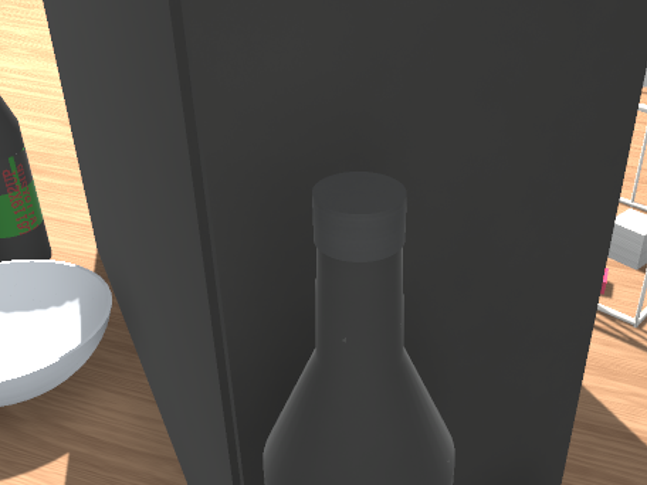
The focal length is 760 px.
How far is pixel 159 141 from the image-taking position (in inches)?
12.33

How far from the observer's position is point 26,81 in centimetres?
124.6

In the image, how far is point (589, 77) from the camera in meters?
0.309

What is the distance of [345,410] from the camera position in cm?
26.5

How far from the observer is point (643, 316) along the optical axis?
669 mm

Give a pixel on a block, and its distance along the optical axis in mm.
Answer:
[633,238], 738 mm

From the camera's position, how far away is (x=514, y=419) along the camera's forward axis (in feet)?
1.312

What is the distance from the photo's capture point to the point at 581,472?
52.2 centimetres
